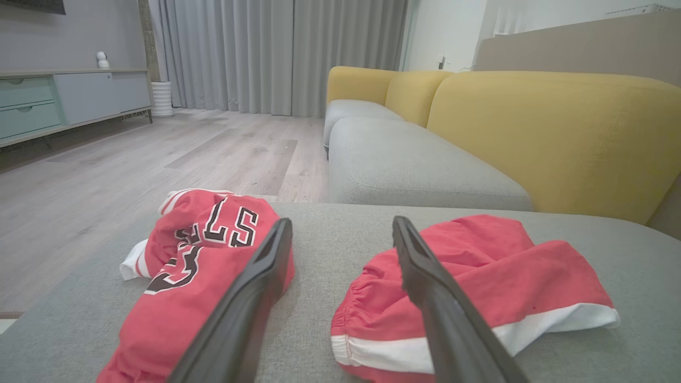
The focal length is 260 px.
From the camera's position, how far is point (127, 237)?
14.46 inches

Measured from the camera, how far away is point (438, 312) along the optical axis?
0.214ft

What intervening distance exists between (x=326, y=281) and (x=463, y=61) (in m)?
2.14

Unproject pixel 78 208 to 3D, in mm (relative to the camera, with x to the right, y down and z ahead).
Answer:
(-1131, 24, 1073)

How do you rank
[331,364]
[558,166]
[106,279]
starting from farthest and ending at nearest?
[558,166]
[106,279]
[331,364]

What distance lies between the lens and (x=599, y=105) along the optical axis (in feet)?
2.05

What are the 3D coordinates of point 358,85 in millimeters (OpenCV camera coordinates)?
(200, -1269, 2790)

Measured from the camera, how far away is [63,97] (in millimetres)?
1593

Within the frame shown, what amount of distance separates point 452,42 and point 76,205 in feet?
8.58

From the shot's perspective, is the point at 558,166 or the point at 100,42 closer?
the point at 558,166

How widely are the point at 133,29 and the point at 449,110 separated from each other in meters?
3.39

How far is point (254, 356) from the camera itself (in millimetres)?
68

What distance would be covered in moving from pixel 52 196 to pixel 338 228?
5.046ft

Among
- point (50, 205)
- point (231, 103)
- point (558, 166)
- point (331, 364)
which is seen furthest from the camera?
point (231, 103)

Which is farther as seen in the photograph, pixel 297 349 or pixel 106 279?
pixel 106 279

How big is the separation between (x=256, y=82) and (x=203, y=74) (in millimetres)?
708

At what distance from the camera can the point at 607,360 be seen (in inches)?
8.94

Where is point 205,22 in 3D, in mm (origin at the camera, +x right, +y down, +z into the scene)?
(-1700, -2286, 3185)

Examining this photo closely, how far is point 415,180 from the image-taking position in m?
0.72

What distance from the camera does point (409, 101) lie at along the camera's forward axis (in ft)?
6.41

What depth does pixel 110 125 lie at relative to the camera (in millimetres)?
2391

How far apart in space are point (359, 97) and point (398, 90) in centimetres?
60.1

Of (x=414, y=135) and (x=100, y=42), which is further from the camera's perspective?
(x=100, y=42)
